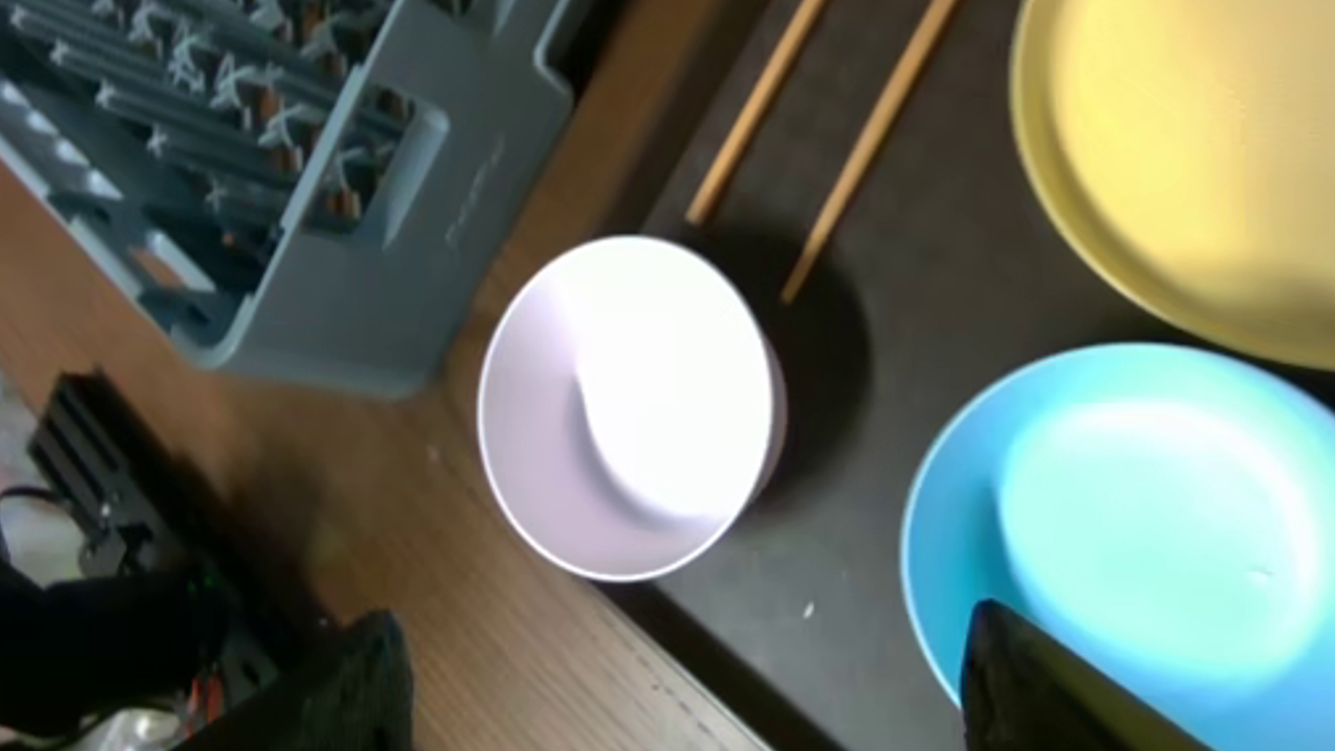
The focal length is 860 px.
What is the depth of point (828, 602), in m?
0.303
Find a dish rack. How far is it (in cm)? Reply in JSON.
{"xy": [246, 72], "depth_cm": 45.5}
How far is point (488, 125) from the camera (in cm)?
34.8
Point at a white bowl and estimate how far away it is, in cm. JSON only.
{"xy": [633, 412], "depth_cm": 34.2}
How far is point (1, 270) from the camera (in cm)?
61.0
